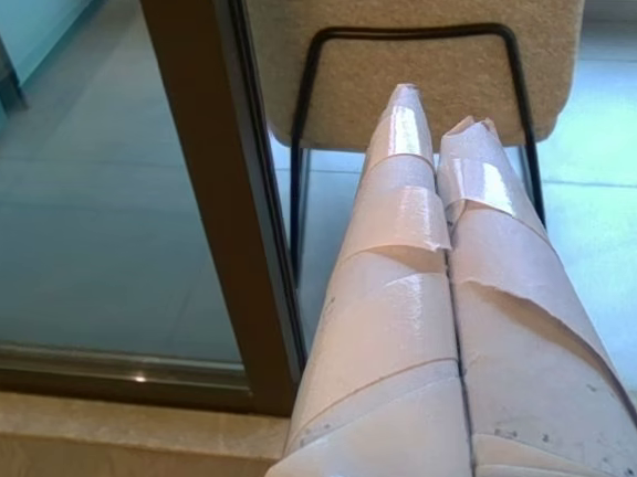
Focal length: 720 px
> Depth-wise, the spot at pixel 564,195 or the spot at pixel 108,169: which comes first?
the spot at pixel 108,169
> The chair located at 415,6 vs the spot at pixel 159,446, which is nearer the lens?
the chair located at 415,6
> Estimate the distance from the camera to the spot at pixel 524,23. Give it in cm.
approximately 114.5 cm
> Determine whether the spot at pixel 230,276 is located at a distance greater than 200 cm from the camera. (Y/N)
N
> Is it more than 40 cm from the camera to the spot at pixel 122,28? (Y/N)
Y
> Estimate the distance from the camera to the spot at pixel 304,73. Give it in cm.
approximately 126.5 cm
